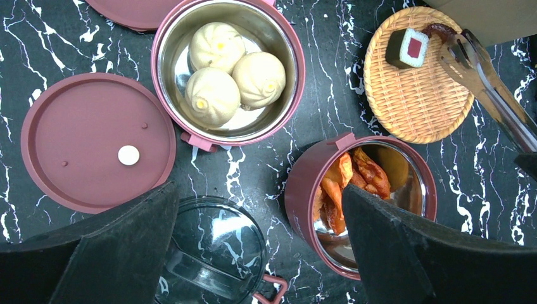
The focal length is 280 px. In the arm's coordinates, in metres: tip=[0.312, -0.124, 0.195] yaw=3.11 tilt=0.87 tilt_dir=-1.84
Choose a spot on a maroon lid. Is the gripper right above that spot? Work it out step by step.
Maroon lid: at (138, 14)
Spot straight below the gripper: (220, 163)
Gap right in the image ≈ -0.087 m
Gap up in the image ≈ 0.159 m
Image right, in the arm's axes = (cos(yaw), sin(yaw)) = (cos(3.11), sin(3.11)) = (-1.000, 0.032)
Image up, in the arm's axes = (-sin(yaw), cos(yaw)) = (-0.032, -1.000)
Move = gap right × image right + gap up × image up = -0.087 × (-1.000, 0.032) + 0.159 × (-0.032, -1.000) = (0.082, -0.162) m
Target = tip + move = (0.312, -0.124) + (0.082, -0.162) = (0.394, -0.286) m
Distance to move = √(0.082² + (-0.162)²) = 0.182 m
Lined up (within 0.02 m)? 0.182 ≥ 0.02, so no
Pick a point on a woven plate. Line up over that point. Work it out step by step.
Woven plate: at (420, 102)
Spot straight below the gripper: (220, 163)
Gap right in the image ≈ 0.271 m
Gap up in the image ≈ 0.080 m
Image right, in the arm's axes = (cos(yaw), sin(yaw)) = (cos(3.11), sin(3.11)) = (-1.000, 0.032)
Image up, in the arm's axes = (-sin(yaw), cos(yaw)) = (-0.032, -1.000)
Move = gap right × image right + gap up × image up = 0.271 × (-1.000, 0.032) + 0.080 × (-0.032, -1.000) = (-0.274, -0.071) m
Target = tip + move = (0.312, -0.124) + (-0.274, -0.071) = (0.038, -0.195) m
Distance to move = √((-0.274)² + (-0.071)²) = 0.283 m
Already lined up (within 0.02 m)? 0.283 ≥ 0.02, so no
